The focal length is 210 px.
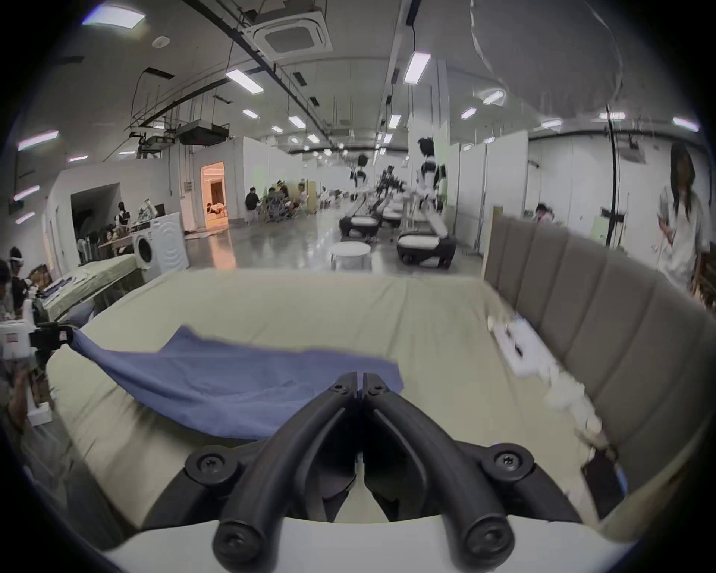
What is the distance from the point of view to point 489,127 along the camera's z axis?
5.159 m

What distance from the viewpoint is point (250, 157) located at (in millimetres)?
5790

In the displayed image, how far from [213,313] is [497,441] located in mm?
880

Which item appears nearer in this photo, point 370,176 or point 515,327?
point 515,327

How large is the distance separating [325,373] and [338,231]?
4542 millimetres

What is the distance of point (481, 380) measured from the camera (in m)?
0.399

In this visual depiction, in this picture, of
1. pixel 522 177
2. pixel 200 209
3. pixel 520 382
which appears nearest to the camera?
pixel 520 382

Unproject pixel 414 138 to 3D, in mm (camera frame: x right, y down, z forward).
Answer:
(1573, -4095, 4792)

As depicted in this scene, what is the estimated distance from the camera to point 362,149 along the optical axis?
6430mm

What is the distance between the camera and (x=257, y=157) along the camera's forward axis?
611.5 cm

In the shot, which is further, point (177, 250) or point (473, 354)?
point (177, 250)

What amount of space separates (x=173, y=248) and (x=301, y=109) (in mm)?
6327

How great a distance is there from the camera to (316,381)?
0.397 m

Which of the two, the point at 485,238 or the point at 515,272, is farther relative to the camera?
the point at 485,238

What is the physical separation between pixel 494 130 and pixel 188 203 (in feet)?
36.938

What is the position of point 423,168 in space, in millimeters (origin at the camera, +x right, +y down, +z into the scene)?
(724, -1294, 2028)

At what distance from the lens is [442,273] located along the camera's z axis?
7.559 feet

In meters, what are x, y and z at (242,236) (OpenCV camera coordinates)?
(-2.875, -1.253, 4.713)

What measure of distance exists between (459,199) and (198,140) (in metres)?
7.711

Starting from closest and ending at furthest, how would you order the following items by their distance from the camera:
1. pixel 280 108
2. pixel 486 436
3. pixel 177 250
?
pixel 486 436
pixel 177 250
pixel 280 108

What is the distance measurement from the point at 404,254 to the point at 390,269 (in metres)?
0.264

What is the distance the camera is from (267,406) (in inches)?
13.25

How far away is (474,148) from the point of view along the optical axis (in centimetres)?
263.9
